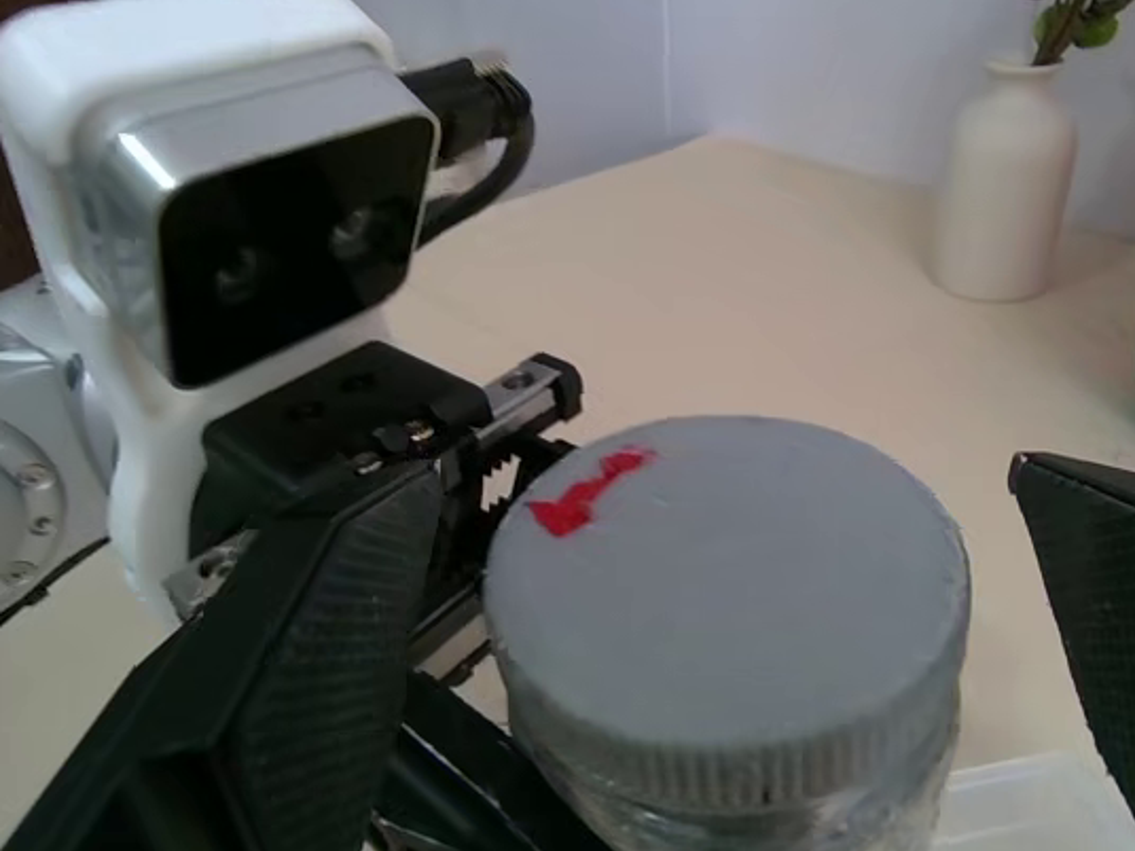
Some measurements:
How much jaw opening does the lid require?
~4.5 cm
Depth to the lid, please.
~7.8 cm
